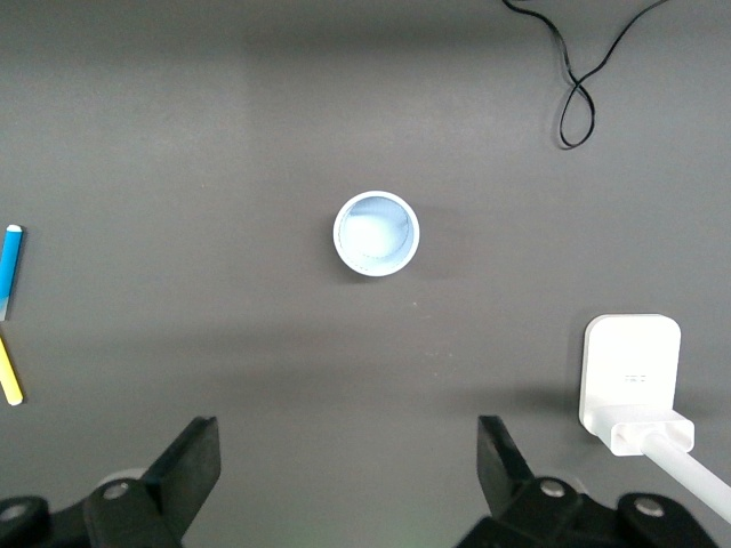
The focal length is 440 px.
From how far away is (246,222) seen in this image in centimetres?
56.7

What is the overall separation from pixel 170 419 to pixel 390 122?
503 mm

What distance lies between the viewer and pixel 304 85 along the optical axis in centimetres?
53.4

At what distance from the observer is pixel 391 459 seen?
62.7 cm

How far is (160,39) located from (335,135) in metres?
0.238

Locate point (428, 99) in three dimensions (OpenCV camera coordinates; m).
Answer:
(0.073, -0.214, 0.536)

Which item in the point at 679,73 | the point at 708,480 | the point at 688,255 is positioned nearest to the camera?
the point at 708,480

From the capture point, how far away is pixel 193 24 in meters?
0.523

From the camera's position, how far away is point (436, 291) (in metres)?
0.580

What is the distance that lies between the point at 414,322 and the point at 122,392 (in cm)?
41.7

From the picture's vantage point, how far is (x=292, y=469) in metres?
0.633

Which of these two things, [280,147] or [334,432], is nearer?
[280,147]

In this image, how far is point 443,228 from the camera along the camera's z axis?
565 millimetres

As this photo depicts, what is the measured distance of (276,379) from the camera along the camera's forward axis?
607 millimetres

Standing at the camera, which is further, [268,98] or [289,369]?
[289,369]

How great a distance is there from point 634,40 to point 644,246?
0.816ft

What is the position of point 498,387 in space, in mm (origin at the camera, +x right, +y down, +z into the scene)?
(178, 153, 604)

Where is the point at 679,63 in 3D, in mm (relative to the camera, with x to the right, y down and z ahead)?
(371, -254, 524)

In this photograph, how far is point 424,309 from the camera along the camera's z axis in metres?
0.585

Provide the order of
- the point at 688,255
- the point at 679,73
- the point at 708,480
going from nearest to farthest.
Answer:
the point at 708,480 < the point at 679,73 < the point at 688,255

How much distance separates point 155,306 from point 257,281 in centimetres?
14.3

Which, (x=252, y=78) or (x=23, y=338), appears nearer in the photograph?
(x=252, y=78)

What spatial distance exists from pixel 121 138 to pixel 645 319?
71.0cm
